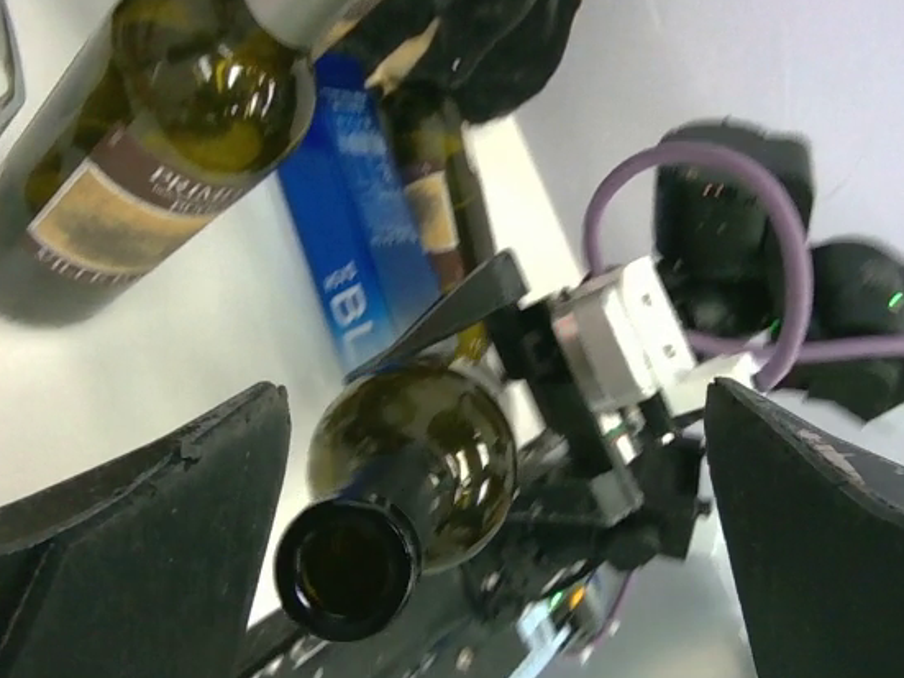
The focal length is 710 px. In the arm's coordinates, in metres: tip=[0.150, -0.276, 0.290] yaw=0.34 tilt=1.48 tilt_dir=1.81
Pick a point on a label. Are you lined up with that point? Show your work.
Label: pixel (128, 207)
Where the gripper would land if lowered vertically: (24, 580)
Offset right in the image: about -0.045 m (as if seen from straight overhead; perspective puts the point's pixel right of the landing spot)
Offset up in the image: about 0.104 m
Image right, in the arm's axes = (cos(yaw), sin(yaw)) = (cos(0.34), sin(0.34)) = (0.943, 0.333)
Image up, in the arm's axes = (-sin(yaw), cos(yaw)) = (-0.333, 0.943)
Move = offset right * image right + offset up * image up = -0.045 * (0.943, 0.333) + 0.104 * (-0.333, 0.943) = (-0.077, 0.083) m
New position = tip + move = (0.150, -0.276) + (-0.077, 0.083) = (0.073, -0.193) m
Distance to move = sqrt((-0.077)^2 + 0.083^2) = 0.113 m
Lined up (within 0.02 m)? 0.113 >= 0.02, so no
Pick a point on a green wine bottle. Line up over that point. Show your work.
Green wine bottle: pixel (173, 119)
Where the gripper would land if lowered vertically: (24, 580)
Offset right in the image: about -0.052 m (as if seen from straight overhead; perspective puts the point's pixel right of the landing spot)
Offset up in the image: about 0.111 m
Image right, in the arm's axes = (cos(yaw), sin(yaw)) = (cos(0.34), sin(0.34)) = (0.943, 0.333)
Image up, in the arm's axes = (-sin(yaw), cos(yaw)) = (-0.333, 0.943)
Move = offset right * image right + offset up * image up = -0.052 * (0.943, 0.333) + 0.111 * (-0.333, 0.943) = (-0.086, 0.087) m
New position = tip + move = (0.150, -0.276) + (-0.086, 0.087) = (0.064, -0.189) m
Distance to move = sqrt((-0.086)^2 + 0.087^2) = 0.122 m
Lined up before the move (within 0.02 m)? 0.122 >= 0.02, so no
